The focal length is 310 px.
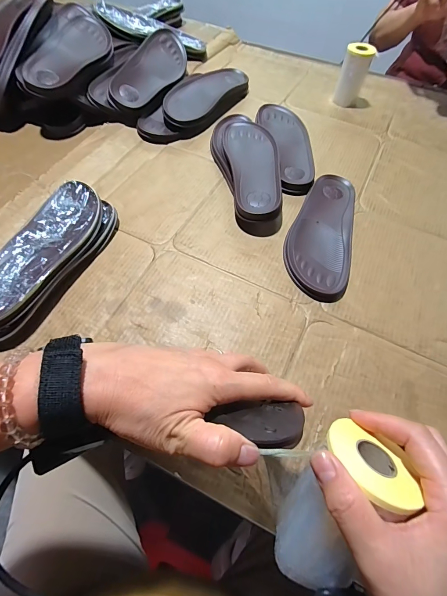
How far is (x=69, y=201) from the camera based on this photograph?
47.0 cm

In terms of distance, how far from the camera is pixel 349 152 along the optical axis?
62.2 cm

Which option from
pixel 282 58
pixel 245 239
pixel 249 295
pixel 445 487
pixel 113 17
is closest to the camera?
pixel 445 487

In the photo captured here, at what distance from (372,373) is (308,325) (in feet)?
0.31

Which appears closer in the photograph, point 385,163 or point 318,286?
point 318,286

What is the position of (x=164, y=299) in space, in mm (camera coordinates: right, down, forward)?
(-81, 2, 424)

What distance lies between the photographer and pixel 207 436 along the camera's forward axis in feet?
0.58

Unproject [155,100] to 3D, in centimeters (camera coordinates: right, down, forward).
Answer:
(-14.0, -40.3, 62.6)

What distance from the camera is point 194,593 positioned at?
35.9 centimetres

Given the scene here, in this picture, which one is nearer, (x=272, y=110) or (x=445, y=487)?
(x=445, y=487)

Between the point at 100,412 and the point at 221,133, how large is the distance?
1.891 feet

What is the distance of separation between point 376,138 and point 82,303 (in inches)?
26.09

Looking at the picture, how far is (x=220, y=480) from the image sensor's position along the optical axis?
1.049 ft

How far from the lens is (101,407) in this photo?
7.08 inches

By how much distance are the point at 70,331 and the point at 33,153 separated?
0.39 m

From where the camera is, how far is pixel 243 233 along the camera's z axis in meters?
0.50

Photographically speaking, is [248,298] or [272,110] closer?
[248,298]

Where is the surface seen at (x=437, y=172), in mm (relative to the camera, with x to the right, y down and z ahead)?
(423, -247, 604)

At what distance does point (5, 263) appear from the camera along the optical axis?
0.40 m

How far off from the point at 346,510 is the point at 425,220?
52.6 cm

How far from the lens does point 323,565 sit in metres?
0.21

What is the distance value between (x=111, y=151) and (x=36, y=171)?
0.448 ft

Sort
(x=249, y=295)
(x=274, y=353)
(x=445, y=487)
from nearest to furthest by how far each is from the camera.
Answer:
(x=445, y=487), (x=274, y=353), (x=249, y=295)
